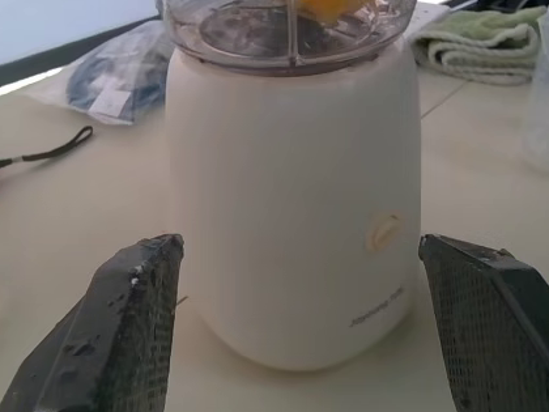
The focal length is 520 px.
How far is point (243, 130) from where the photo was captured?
8.40 inches

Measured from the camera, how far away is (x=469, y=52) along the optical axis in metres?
0.530

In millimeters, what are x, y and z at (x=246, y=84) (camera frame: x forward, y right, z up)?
(206, -12, 49)

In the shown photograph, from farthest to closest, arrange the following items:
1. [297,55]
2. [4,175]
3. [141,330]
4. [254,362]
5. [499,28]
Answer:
[499,28] → [4,175] → [254,362] → [297,55] → [141,330]

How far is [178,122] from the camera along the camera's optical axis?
9.30 inches

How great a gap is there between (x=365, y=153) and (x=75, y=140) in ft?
1.095

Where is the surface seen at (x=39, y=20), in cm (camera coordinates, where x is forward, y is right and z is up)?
(70.6, -33.1, 26.2)

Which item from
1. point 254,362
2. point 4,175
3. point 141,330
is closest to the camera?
point 141,330

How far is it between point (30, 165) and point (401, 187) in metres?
0.343

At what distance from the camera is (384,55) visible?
0.692 feet

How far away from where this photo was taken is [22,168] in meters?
0.436

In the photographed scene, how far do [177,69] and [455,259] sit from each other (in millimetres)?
176

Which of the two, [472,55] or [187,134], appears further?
[472,55]

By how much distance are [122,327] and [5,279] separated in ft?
1.013

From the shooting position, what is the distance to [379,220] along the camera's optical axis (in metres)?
0.229

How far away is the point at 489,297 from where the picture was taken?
0.076 metres

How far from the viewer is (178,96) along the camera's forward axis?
0.232 m

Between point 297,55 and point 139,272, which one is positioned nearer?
point 139,272

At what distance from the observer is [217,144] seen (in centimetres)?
22.3

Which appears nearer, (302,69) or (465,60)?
(302,69)

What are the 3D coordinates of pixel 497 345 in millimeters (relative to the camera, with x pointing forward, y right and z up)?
(74, 31, -20)

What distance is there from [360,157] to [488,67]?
386 mm

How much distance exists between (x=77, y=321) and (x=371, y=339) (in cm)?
22.2
